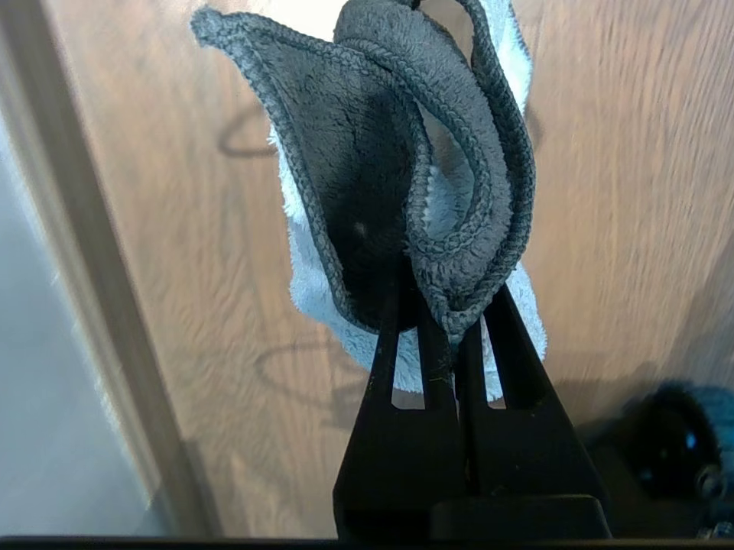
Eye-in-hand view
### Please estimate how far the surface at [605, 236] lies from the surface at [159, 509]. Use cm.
59.3 centimetres.

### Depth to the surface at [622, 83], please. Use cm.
39.5 centimetres.

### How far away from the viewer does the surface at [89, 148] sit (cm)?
44.4 centimetres.

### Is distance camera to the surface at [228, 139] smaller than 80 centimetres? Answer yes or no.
Yes.

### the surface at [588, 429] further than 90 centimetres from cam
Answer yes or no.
No.

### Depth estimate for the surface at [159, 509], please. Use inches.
24.0 inches.

